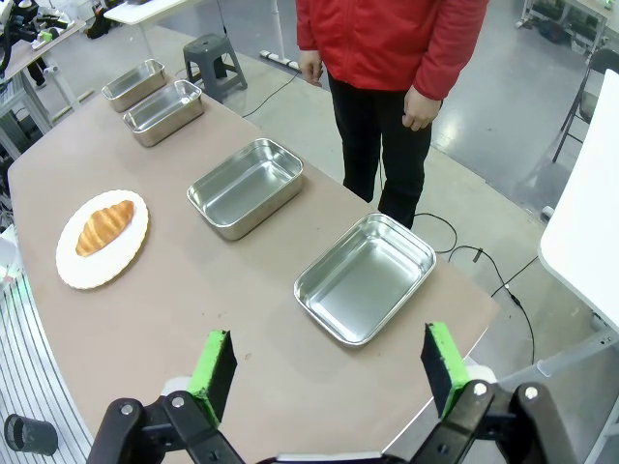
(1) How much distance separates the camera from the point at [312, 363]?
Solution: 18.0 inches.
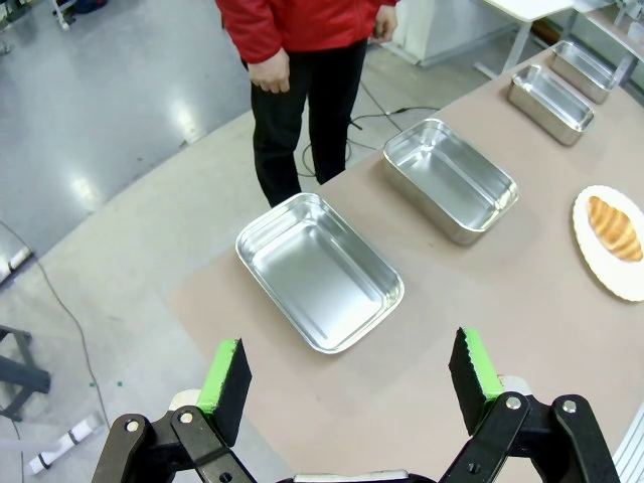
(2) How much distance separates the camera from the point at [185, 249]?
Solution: 58.3 inches.
